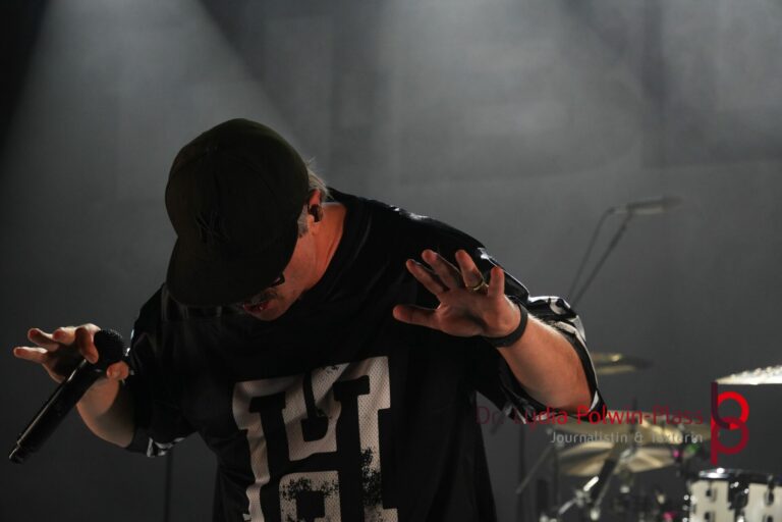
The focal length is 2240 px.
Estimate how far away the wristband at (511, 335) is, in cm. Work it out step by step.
Endpoints: (526, 308), (494, 347)
True size ≈ 7.0 cm
Apparent size = √((526 - 494)² + (347 - 308)²) = 50 px
Distance from the camera = focal length · true size / apparent size = 2240 · 7.0 / 50 = 313.6 cm
